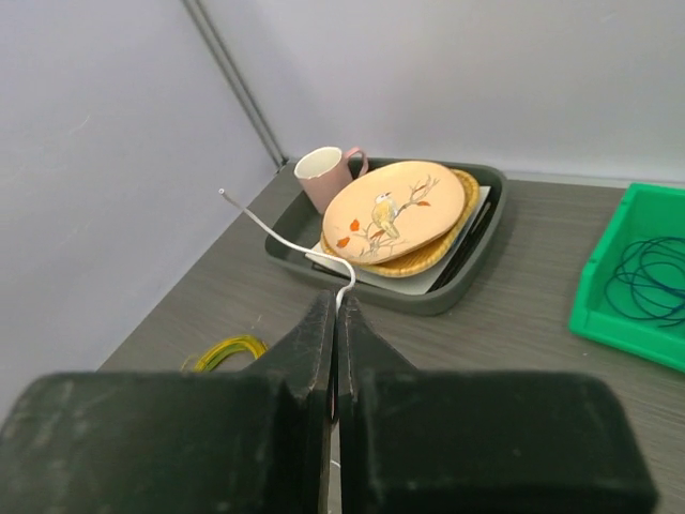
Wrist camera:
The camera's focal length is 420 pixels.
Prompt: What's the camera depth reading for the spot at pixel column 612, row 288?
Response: 466 mm

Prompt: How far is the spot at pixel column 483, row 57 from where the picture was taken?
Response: 576 mm

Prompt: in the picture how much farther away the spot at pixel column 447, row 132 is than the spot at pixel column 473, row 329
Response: 199 mm

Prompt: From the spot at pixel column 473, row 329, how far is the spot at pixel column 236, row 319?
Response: 369 mm

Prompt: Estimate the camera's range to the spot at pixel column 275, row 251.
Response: 687 mm

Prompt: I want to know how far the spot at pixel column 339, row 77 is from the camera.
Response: 741 mm

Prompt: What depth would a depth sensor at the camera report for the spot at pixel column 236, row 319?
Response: 670 mm

